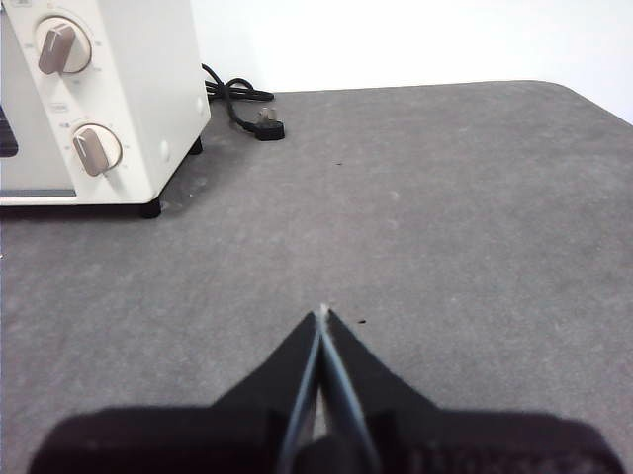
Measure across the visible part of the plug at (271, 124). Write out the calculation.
Actual size ~ 3.8 cm
Edge pixels: (253, 124), (283, 124)
Size in the image = 283 - 253 = 30 px
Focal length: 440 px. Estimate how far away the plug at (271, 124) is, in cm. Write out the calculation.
Distance = focal length * actual size / size in the image = 440 * 3.8 / 30 = 55.7 cm
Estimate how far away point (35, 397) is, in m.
0.250
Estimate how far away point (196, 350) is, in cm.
27.7
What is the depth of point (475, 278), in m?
0.327
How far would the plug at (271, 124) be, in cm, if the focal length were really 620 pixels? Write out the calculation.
Distance = focal length * actual size / size in the image = 620 * 3.8 / 30 = 78.5 cm
